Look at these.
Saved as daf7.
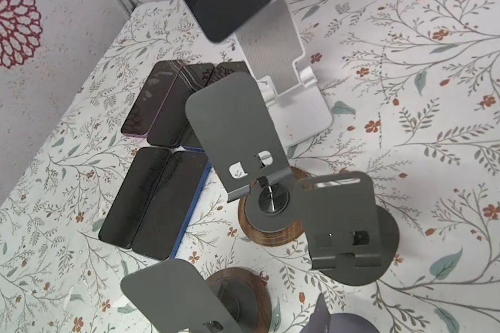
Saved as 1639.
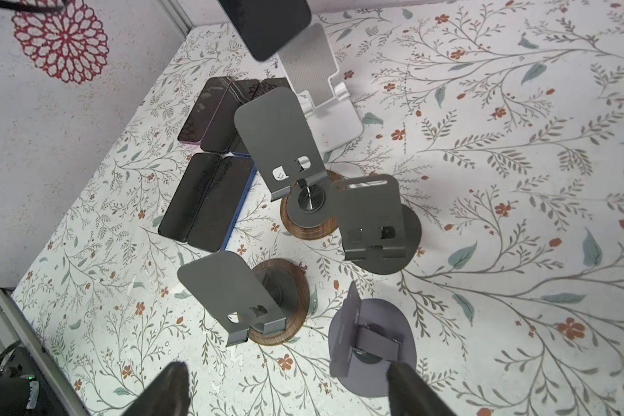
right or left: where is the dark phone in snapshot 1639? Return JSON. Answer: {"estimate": "left"}
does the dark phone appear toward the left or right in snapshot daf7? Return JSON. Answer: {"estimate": "left"}
